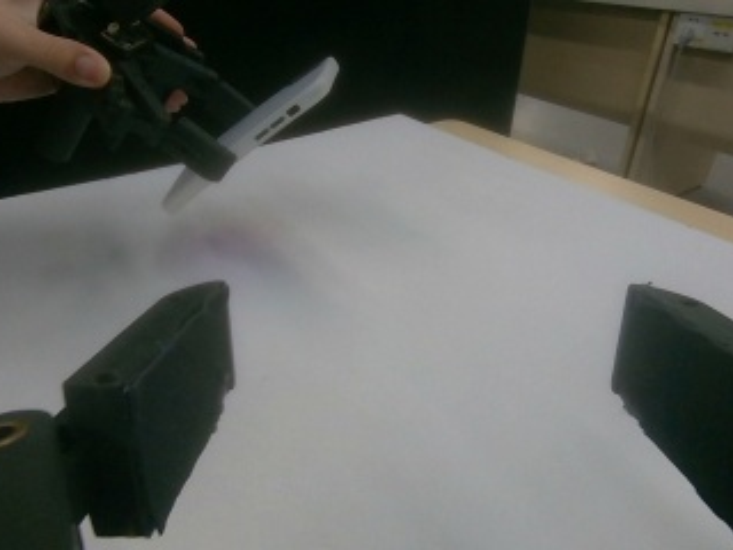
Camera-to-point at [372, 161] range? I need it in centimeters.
52.4

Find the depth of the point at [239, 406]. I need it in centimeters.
25.7

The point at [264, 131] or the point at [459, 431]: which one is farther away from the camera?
point at [264, 131]

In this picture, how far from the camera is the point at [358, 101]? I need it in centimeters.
145.7

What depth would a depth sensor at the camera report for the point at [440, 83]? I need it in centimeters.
155.6

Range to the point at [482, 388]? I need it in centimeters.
26.3

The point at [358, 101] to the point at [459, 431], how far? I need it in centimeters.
135.1

